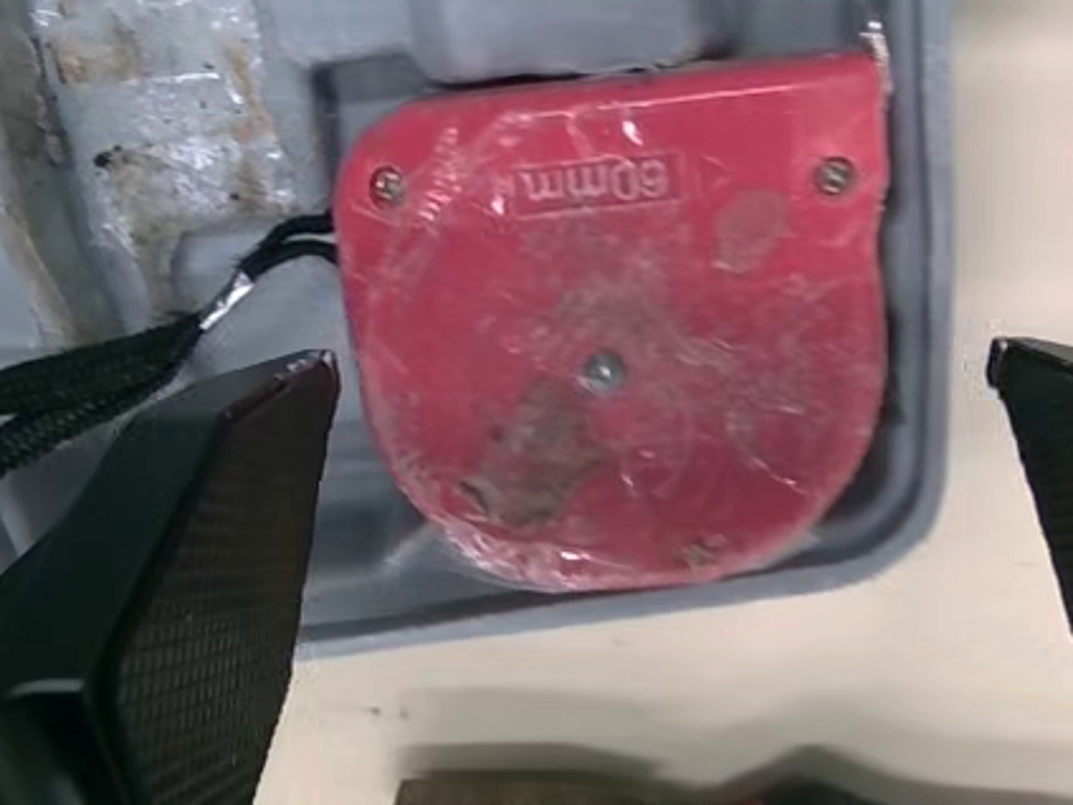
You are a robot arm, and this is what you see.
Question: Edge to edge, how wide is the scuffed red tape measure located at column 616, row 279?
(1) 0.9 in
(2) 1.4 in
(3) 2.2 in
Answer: 3

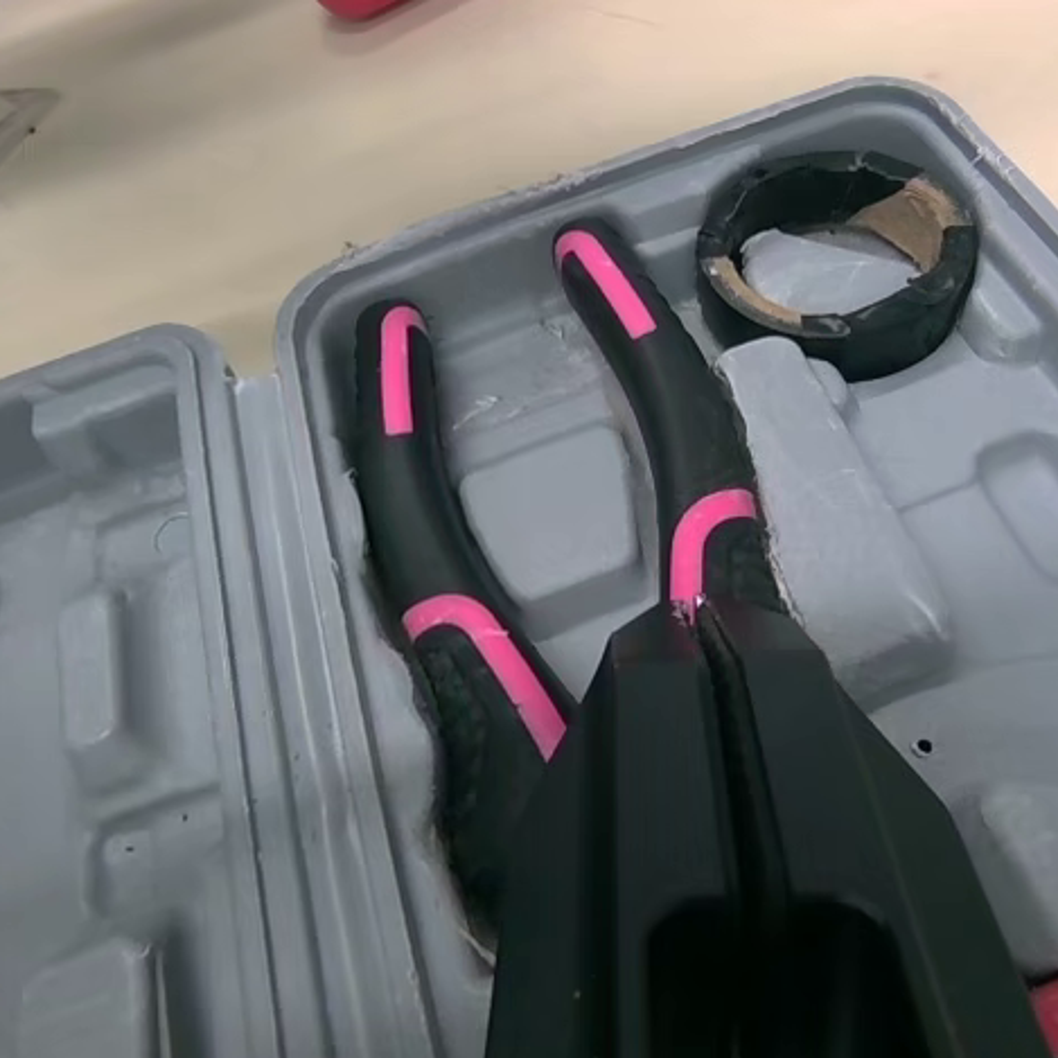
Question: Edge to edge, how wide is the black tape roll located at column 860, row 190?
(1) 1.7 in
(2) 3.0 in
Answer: 1

